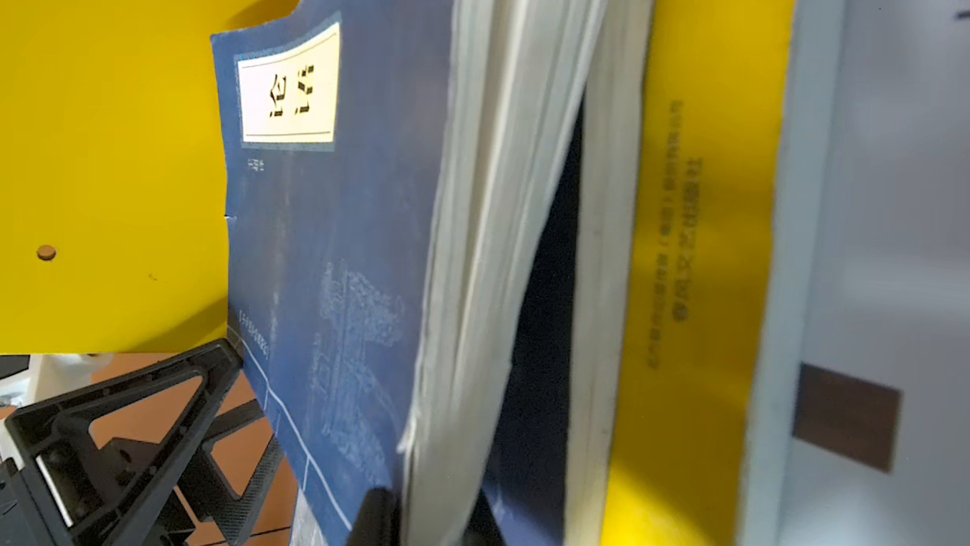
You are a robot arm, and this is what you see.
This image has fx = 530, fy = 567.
How far must I translate sideways so my jaws align with the yellow-labelled navy book at pixel column 341, row 212?
=> For the yellow-labelled navy book at pixel column 341, row 212: 1.8 cm left.
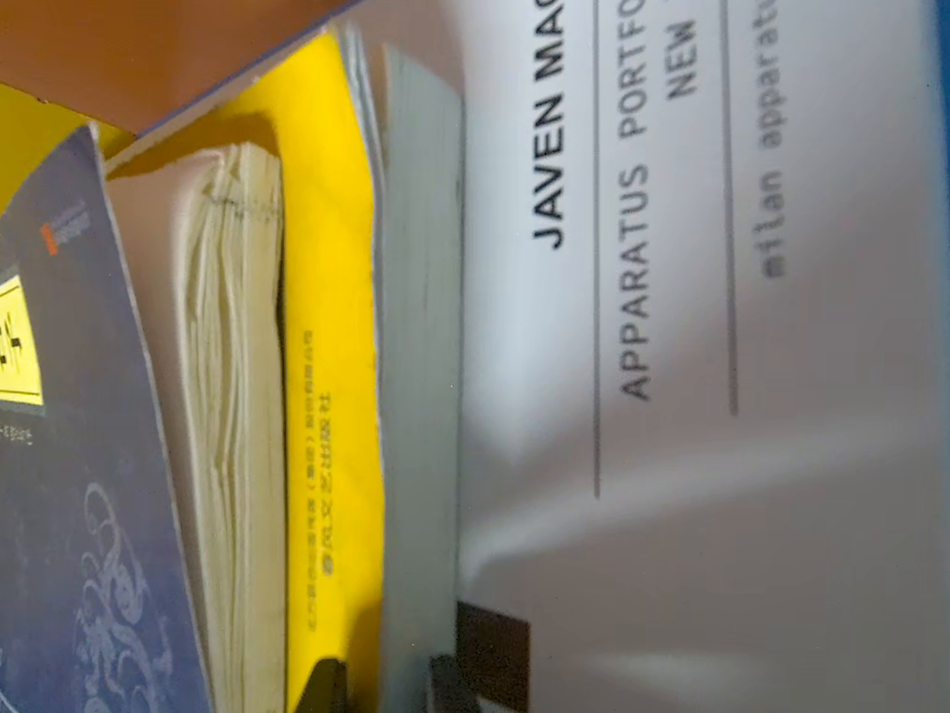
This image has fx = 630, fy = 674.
How far must I translate sideways so my jaws align with the yellow book at pixel column 334, row 415?
=> For the yellow book at pixel column 334, row 415: 0.6 cm left.
